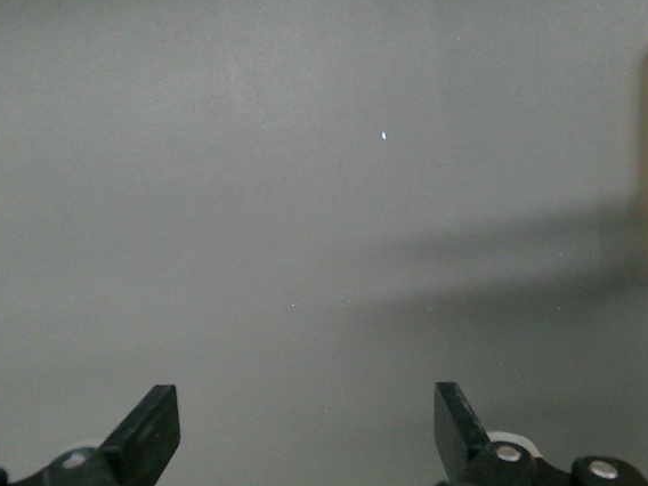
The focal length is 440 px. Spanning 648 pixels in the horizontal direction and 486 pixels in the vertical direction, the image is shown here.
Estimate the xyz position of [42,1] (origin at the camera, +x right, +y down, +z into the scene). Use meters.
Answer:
(-0.298, -0.256, 0.476)

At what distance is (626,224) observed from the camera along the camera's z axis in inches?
18.47

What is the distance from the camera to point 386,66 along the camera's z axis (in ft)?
1.50

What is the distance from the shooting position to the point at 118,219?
1.713 feet

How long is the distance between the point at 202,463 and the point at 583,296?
1.713 ft

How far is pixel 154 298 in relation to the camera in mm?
540

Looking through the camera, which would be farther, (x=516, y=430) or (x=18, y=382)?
(x=18, y=382)

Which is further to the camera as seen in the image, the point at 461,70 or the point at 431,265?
the point at 431,265

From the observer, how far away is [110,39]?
0.48 meters

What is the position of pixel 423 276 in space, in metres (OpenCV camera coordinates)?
(0.114, 0.039, 0.503)

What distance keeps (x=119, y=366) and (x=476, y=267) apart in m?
0.46

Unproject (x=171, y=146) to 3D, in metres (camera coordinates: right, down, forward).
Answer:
(-0.170, -0.108, 0.497)

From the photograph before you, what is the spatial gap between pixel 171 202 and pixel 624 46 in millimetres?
505

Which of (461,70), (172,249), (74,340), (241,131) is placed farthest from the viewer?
(74,340)

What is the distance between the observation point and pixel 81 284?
54.5 centimetres

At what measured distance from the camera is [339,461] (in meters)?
0.57

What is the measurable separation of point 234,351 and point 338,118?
0.30 metres

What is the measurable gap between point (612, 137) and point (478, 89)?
0.15 meters

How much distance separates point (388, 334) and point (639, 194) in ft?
1.03

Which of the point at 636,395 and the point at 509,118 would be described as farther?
the point at 636,395

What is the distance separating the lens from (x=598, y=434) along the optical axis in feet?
1.73

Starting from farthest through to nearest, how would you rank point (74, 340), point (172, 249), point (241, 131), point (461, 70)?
point (74, 340) → point (172, 249) → point (241, 131) → point (461, 70)

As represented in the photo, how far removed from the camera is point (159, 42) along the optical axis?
1.554ft
